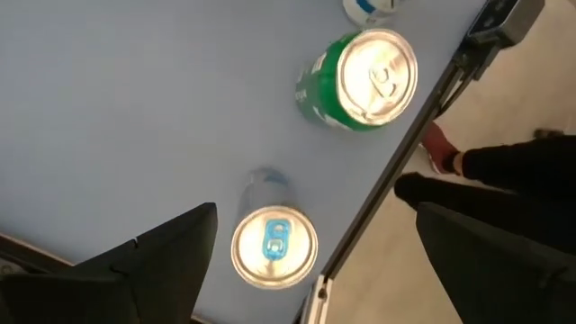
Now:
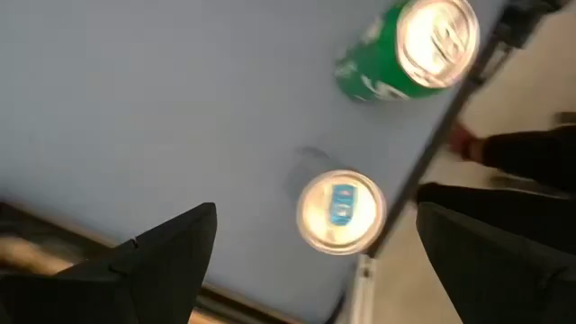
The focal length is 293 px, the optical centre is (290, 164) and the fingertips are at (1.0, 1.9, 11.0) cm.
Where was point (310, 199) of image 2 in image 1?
[246, 232]
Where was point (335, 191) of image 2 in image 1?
[270, 226]
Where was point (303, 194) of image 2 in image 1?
[238, 228]
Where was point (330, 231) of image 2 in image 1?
[264, 266]
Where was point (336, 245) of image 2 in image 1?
[269, 279]
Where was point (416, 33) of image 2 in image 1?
[355, 72]
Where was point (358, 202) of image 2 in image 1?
[293, 238]
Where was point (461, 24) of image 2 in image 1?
[400, 65]
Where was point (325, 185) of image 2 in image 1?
[261, 219]
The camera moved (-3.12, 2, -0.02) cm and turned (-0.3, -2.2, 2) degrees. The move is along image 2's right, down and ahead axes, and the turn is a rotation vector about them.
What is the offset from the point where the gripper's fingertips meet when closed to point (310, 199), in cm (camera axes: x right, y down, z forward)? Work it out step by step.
Match in image 1: (246, 232)
Lens distortion: small
With the camera's turn undone = (246, 232) rotated by (0.3, 2.2, -2) degrees = (260, 231)
Parallax in x = 260 − 310 = -50 px
Pixels from centre = 260 − 290 = -30 px
Depth = (focal length × move right − pixels from centre × move ahead) ÷ parallax = (293 × (-3.12) − (-30) × (-0.02)) ÷ (-50) = (-914.16 − 0.6) ÷ (-50) = -914.76 ÷ (-50) = 18.3 cm
Right of the camera = (x − centre x) × depth ÷ focal length = (310 − 290) × 18.3 ÷ 293 = 1.2 cm
Down from the camera = (y − centre y) × depth ÷ focal length = (199 − 164) × 18.3 ÷ 293 = 2.2 cm
Offset = (right, down, depth) − fingertips = (1.2, 2.2, 18.3) − (1.0, 1.9, 11.0) = (0.2, 0.3, 7.3) cm
Would the fingertips close on that exact spot? no
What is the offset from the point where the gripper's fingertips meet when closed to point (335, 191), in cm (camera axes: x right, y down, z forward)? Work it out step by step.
Match in image 1: (270, 226)
Lens distortion: small
With the camera's turn undone = (270, 226) rotated by (0.3, 2.2, -2) degrees = (283, 225)
Parallax in x = 283 − 335 = -52 px
Pixels from centre = 283 − 290 = -7 px
Depth = (focal length × move right − pixels from centre × move ahead) ÷ parallax = (293 × (-3.12) − (-7) × (-0.02)) ÷ (-52) = (-914.16 − 0.14) ÷ (-52) = -914.3 ÷ (-52) = 17.6 cm
Right of the camera = (x − centre x) × depth ÷ focal length = (335 − 290) × 17.6 ÷ 293 = 2.7 cm
Down from the camera = (y − centre y) × depth ÷ focal length = (191 − 164) × 17.6 ÷ 293 = 1.6 cm
Offset = (right, down, depth) − fingertips = (2.7, 1.6, 17.6) − (1.0, 1.9, 11.0) = (1.7, -0.3, 6.6) cm
Would the fingertips close on that exact spot? no
